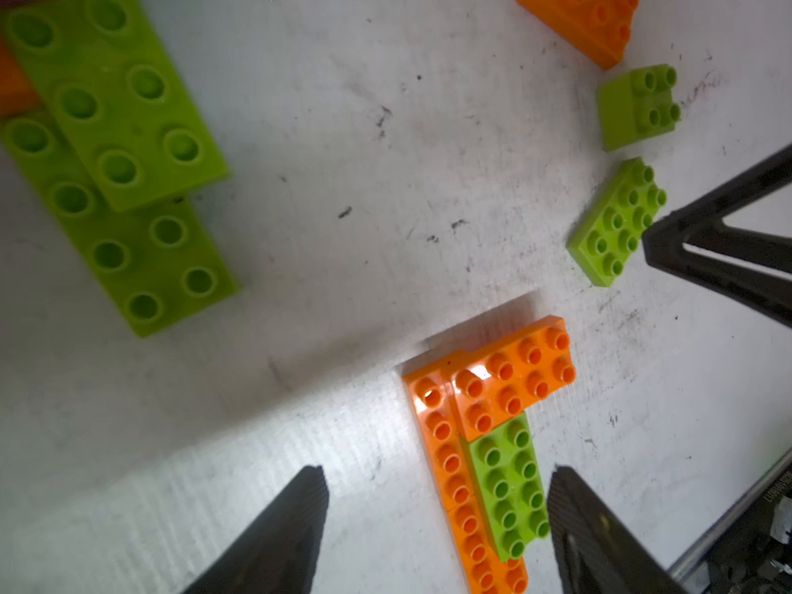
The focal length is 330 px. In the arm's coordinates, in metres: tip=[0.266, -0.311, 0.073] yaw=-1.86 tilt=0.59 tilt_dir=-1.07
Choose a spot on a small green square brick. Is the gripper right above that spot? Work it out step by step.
Small green square brick: pixel (639, 112)
Spot straight below the gripper: (382, 410)
Error right in the picture ≈ 0.124 m
Error up in the picture ≈ 0.131 m
Picture right, in the arm's axes = (cos(yaw), sin(yaw)) = (cos(-1.86), sin(-1.86)) = (-0.285, -0.958)
Picture up, in the arm's axes = (-sin(yaw), cos(yaw)) = (0.958, -0.285)
Move = error right × picture right + error up × picture up = 0.124 × (-0.285, -0.958) + 0.131 × (0.958, -0.285) = (0.090, -0.156) m
Target = tip + move = (0.266, -0.311) + (0.090, -0.156) = (0.356, -0.467) m
Distance to move = √(0.090² + (-0.156)²) = 0.180 m
Lined up (within 0.02 m)? 0.180 ≥ 0.02, so no
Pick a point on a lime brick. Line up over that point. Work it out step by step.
Lime brick: pixel (501, 454)
Spot straight below the gripper: (382, 410)
Error right in the picture ≈ 0.046 m
Error up in the picture ≈ -0.017 m
Picture right, in the arm's axes = (cos(yaw), sin(yaw)) = (cos(-1.86), sin(-1.86)) = (-0.285, -0.958)
Picture up, in the arm's axes = (-sin(yaw), cos(yaw)) = (0.958, -0.285)
Move = error right × picture right + error up × picture up = 0.046 × (-0.285, -0.958) + (-0.017) × (0.958, -0.285) = (-0.029, -0.039) m
Target = tip + move = (0.266, -0.311) + (-0.029, -0.039) = (0.237, -0.350) m
Distance to move = √((-0.029)² + (-0.039)²) = 0.049 m
Lined up to begin with (within 0.02 m)? 0.049 ≥ 0.02, so no
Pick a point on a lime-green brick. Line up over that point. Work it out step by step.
Lime-green brick: pixel (88, 50)
Spot straight below the gripper: (382, 410)
Error right in the picture ≈ -0.082 m
Error up in the picture ≈ 0.110 m
Picture right, in the arm's axes = (cos(yaw), sin(yaw)) = (cos(-1.86), sin(-1.86)) = (-0.285, -0.958)
Picture up, in the arm's axes = (-sin(yaw), cos(yaw)) = (0.958, -0.285)
Move = error right × picture right + error up × picture up = -0.082 × (-0.285, -0.958) + 0.110 × (0.958, -0.285) = (0.129, 0.047) m
Target = tip + move = (0.266, -0.311) + (0.129, 0.047) = (0.395, -0.264) m
Distance to move = √(0.129² + 0.047²) = 0.137 m
Lined up to begin with (within 0.02 m)? 0.137 ≥ 0.02, so no
